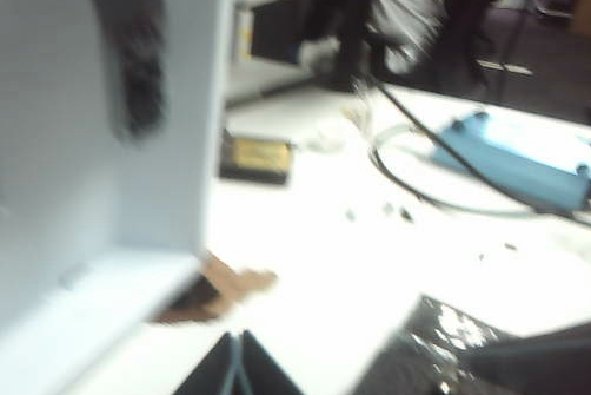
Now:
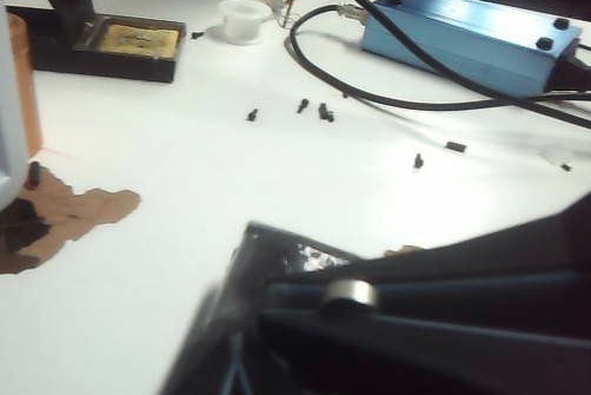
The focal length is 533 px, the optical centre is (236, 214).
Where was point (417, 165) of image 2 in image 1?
[480, 258]
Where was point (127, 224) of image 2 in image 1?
[272, 293]
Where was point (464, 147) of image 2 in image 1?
[516, 247]
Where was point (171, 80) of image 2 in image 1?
[284, 183]
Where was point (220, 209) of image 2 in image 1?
[335, 285]
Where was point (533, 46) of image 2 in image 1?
[573, 171]
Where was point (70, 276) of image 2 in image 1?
[239, 327]
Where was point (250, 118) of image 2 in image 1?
[348, 216]
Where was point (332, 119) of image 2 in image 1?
[411, 219]
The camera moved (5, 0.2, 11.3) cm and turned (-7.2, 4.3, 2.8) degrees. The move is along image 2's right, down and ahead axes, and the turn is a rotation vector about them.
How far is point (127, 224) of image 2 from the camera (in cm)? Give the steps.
Same point in image 1: (272, 293)
Lens distortion: small
With the camera's turn undone = (272, 293) rotated by (7.2, -4.3, -2.8) degrees = (234, 224)
Shift in x = 234 - 127 = 107 px
Pixels from centre = 234 - 236 = -2 px
Depth = (focal length * move right - pixels from centre * move ahead) / shift = (533 * 5 - (-2) * 11.3) / 107 = (2665 - (-22.6)) / 107 = 2687.6 / 107 = 25.1 cm
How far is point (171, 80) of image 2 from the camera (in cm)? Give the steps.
Same point in image 1: (284, 183)
Lens distortion: small
With the camera's turn undone = (284, 183) rotated by (7.2, -4.3, -2.8) degrees = (241, 114)
Shift in x = 241 - 171 = 70 px
Pixels from centre = 241 - 236 = 5 px
Depth = (focal length * move right - pixels from centre * move ahead) / shift = (533 * 5 - 5 * 11.3) / 70 = (2665 - 56.5) / 70 = 2608.5 / 70 = 37.3 cm
